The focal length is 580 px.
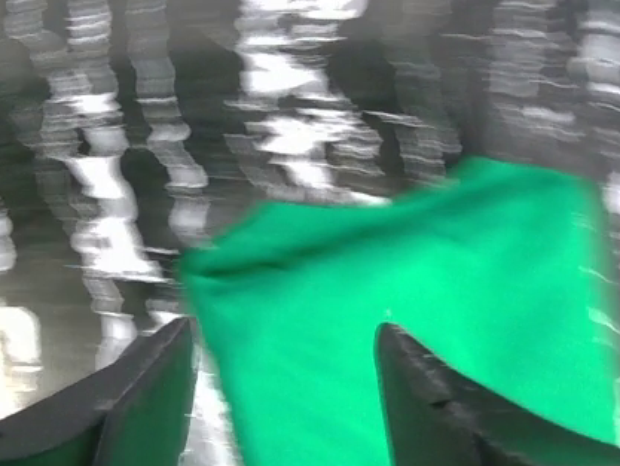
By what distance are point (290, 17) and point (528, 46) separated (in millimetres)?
145

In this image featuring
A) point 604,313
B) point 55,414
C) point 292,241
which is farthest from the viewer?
point 604,313

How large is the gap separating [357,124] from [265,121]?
50mm

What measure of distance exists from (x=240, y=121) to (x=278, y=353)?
116 mm

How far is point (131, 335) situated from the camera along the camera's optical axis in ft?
0.89

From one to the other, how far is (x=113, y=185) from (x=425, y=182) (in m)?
0.16

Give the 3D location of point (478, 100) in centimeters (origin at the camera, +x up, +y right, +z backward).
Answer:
(7.4, 9.5, -33.4)

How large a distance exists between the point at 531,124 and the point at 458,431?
29.8cm

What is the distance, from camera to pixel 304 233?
0.967 ft

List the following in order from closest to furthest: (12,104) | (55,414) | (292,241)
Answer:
(55,414)
(12,104)
(292,241)

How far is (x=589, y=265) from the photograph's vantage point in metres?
0.34

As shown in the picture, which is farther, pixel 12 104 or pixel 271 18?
pixel 271 18

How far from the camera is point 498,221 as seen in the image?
31.9cm

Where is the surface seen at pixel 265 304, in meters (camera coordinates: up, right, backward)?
(-0.035, -0.022, -0.283)

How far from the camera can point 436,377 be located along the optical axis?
106 mm

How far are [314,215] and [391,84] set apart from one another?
0.273ft

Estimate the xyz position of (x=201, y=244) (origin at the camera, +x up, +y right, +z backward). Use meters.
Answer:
(-0.006, -0.053, -0.282)

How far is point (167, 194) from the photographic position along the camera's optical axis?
0.28 metres

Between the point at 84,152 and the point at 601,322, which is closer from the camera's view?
the point at 84,152

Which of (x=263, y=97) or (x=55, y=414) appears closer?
(x=55, y=414)

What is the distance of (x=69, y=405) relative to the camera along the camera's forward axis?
8.7cm

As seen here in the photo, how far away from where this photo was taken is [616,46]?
1.203 feet

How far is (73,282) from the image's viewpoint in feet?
0.86
